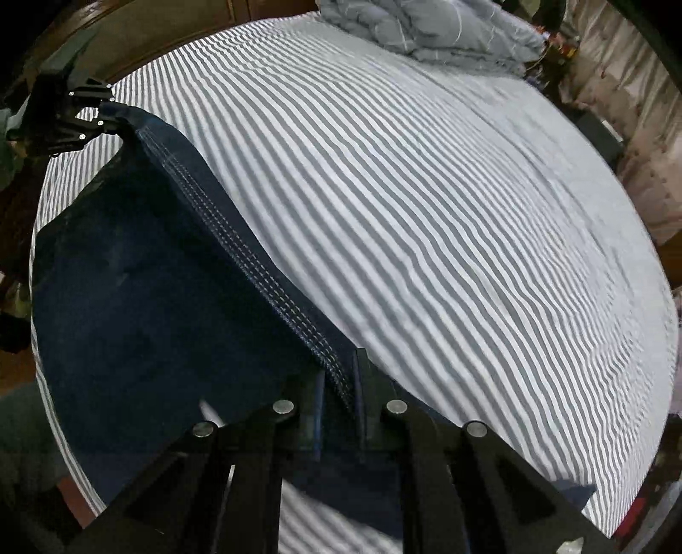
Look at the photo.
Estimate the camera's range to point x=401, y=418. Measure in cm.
7.1 centimetres

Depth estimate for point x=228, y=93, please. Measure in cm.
34.6 centimetres

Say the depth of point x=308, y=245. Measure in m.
0.255 metres

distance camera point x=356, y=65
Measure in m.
0.404 metres

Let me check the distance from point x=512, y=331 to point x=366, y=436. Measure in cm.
25.5 centimetres

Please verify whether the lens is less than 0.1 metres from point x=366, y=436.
Yes

